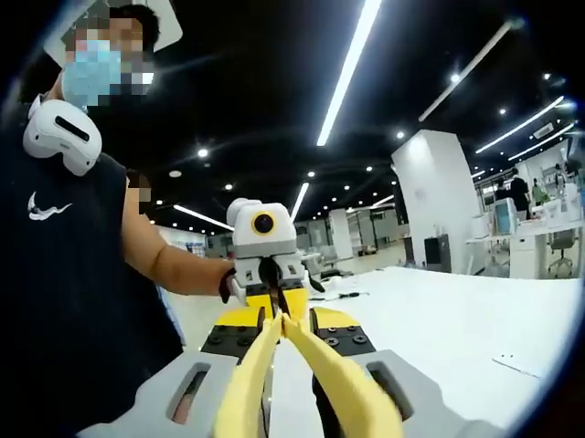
1m: is the spot at (452, 192) farther than that from the camera? (Y/N) Answer: Y
Please estimate how far the spot at (452, 192) lies from the spot at (193, 176). Tell me briefly. Answer: Estimated: 4.54m.
How far is the spot at (350, 233) away from the spot at (254, 245)? Answer in a sentence. Answer: That's roughly 5.29m.
The spot at (207, 192) and the spot at (350, 233): which is further from the camera? Answer in a sentence. Answer: I'd go with the spot at (350, 233).
Is the camera more than 9m away from the spot at (205, 249)? (Y/N) Answer: N
Which one is deeper in the image, the spot at (336, 209) or the spot at (254, 245)? Answer in a sentence. Answer: The spot at (336, 209) is the more distant one.
